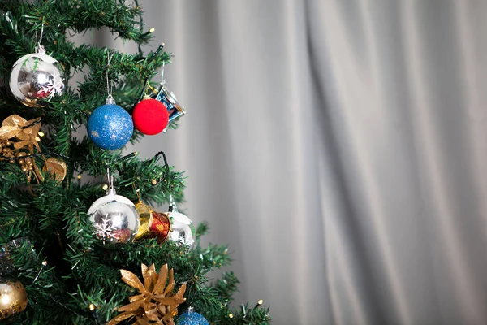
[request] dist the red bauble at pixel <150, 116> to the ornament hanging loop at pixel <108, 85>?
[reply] Straight line: 3 inches.
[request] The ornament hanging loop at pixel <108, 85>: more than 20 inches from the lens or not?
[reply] yes
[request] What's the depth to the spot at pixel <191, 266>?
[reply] I'd estimate 38 inches.
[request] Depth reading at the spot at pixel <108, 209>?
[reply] 34 inches or so.
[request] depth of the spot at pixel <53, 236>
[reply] Around 37 inches.
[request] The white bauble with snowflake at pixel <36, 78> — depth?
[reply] Roughly 33 inches from the viewpoint.
